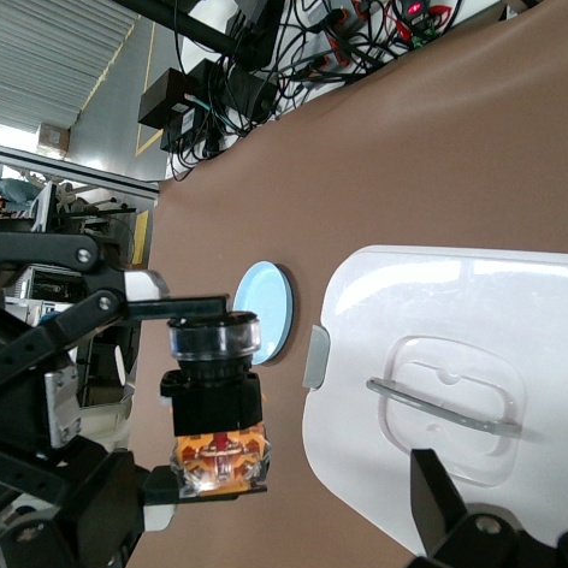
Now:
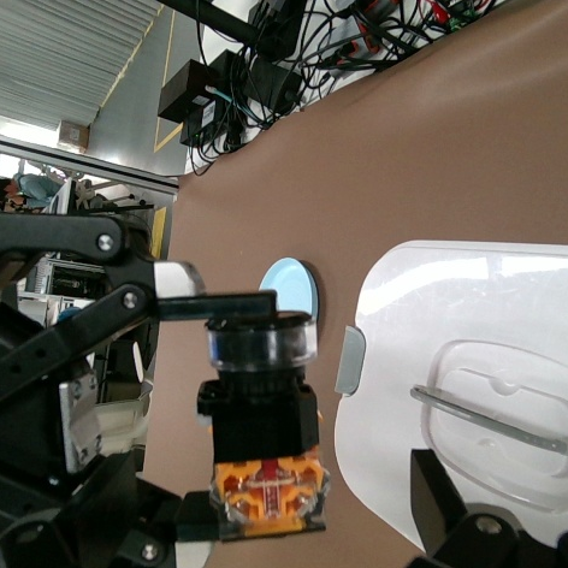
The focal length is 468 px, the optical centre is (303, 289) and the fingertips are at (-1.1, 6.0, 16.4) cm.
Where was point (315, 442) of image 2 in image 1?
[259, 419]
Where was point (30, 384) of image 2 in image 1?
[20, 373]
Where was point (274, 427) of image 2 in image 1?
[224, 406]
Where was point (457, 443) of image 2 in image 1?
[410, 429]
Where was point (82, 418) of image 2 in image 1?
[64, 402]
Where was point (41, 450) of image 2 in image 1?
[30, 429]
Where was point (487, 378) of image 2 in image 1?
[435, 370]
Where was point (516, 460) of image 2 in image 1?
[458, 442]
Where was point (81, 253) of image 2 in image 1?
[63, 264]
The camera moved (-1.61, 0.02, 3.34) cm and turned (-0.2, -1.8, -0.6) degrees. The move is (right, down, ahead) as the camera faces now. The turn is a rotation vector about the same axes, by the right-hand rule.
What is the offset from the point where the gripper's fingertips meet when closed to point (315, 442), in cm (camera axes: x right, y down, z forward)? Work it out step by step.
Same point in image 1: (259, 419)
Lens distortion: small
With the camera's turn undone = (259, 419) rotated by (0.2, 1.8, 0.6) degrees = (272, 417)
Shift in x = 272 − 315 = -43 px
Pixels from centre = 272 − 303 = -31 px
Depth = (focal length × move right − pixels from centre × move ahead) / shift = (468 × (-1.61) − (-31) × 3.34) / (-43) = (-753.48 − (-103.54)) / (-43) = -649.94 / (-43) = 15.1 cm
Right of the camera = (x − centre x) × depth / focal length = (315 − 303) × 15.1 / 468 = 0.4 cm
Down from the camera = (y − centre y) × depth / focal length = (442 − 289) × 15.1 / 468 = 4.9 cm
Offset = (right, down, depth) − fingertips = (0.4, 4.9, 15.1) − (-1.1, 6.0, 16.4) = (1.5, -1.1, -1.3) cm
Between the fingers? maybe
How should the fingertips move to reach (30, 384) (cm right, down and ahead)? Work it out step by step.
Same point in image 1: (20, 373)
Lens distortion: small
With the camera's turn undone = (20, 373) rotated by (0.2, 1.8, 0.6) degrees = (39, 367)
Shift in y = 367 − 384 = -17 px
Pixels from centre = 367 − 289 = 78 px
Depth = (focal length × move down − pixels from centre × move ahead) / shift = (468 × 0.02 − 78 × 3.34) / (-17) = (9.36 − 260.52) / (-17) = -251.16 / (-17) = 14.8 cm
Right of the camera = (x − centre x) × depth / focal length = (30 − 303) × 14.8 / 468 = -8.6 cm
Down from the camera = (y − centre y) × depth / focal length = (384 − 289) × 14.8 / 468 = 3.0 cm
Offset = (right, down, depth) − fingertips = (-8.6, 3.0, 14.8) − (-1.1, 6.0, 16.4) = (-7.5, -3.0, -1.6) cm
Between the fingers? no
